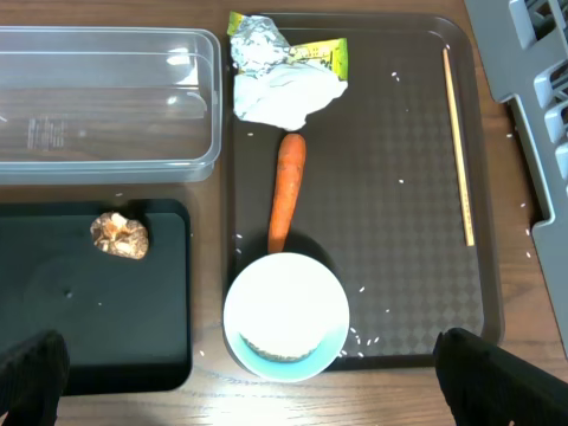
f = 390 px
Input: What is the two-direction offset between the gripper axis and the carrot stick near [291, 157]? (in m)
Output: Right 0.040 m / down 0.055 m
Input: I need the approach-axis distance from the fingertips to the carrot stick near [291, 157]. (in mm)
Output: 324 mm
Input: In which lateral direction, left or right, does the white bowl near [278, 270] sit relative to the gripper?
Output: Right
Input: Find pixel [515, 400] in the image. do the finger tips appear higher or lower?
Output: Higher
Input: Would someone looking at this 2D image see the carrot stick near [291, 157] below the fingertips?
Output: No
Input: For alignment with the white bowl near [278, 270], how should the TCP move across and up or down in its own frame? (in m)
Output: Right 0.024 m / down 0.142 m
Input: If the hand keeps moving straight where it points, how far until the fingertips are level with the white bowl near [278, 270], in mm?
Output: 241 mm
